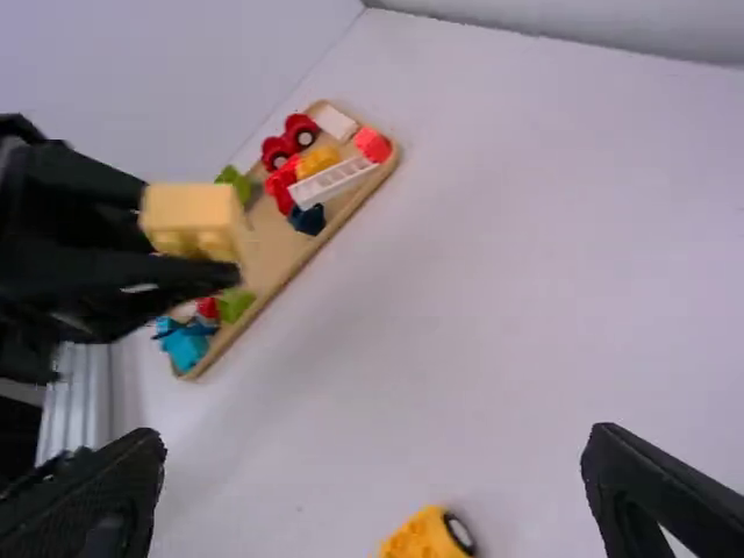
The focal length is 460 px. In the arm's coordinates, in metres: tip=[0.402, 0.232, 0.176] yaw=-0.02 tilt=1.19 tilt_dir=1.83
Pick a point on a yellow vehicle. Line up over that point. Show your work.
Yellow vehicle: at (435, 534)
Spot straight below the gripper: (605, 557)
Gap right in the image: about -0.085 m
Gap up in the image: about 0.014 m
Image right, in the arm's axes = (cos(yaw), sin(yaw)) = (cos(-0.02), sin(-0.02)) = (1.000, -0.020)
Image up, in the arm's axes = (-sin(yaw), cos(yaw)) = (0.020, 1.000)
Move = gap right * image right + gap up * image up = -0.085 * (1.000, -0.020) + 0.014 * (0.020, 1.000) = (-0.085, 0.016) m
Goal = tip + move = (0.402, 0.232) + (-0.085, 0.016) = (0.317, 0.248) m
Distance to move = sqrt((-0.085)^2 + 0.016^2) = 0.086 m
Lined up before the move (within 0.02 m)? 0.086 >= 0.02, so no
